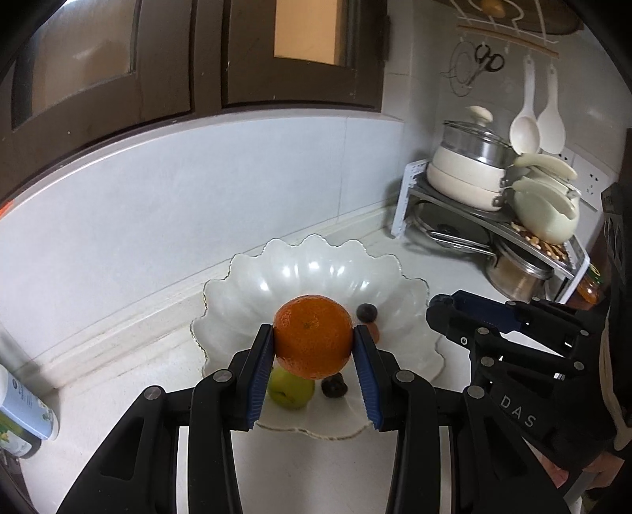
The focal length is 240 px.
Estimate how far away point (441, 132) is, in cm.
50.5
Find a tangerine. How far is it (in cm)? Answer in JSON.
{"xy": [312, 325], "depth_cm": 11.3}
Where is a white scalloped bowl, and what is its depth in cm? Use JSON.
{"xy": [244, 300], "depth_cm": 31.3}
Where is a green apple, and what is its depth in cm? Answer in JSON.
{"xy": [290, 391], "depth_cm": 20.6}
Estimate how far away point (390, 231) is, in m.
0.538
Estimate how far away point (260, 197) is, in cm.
31.3
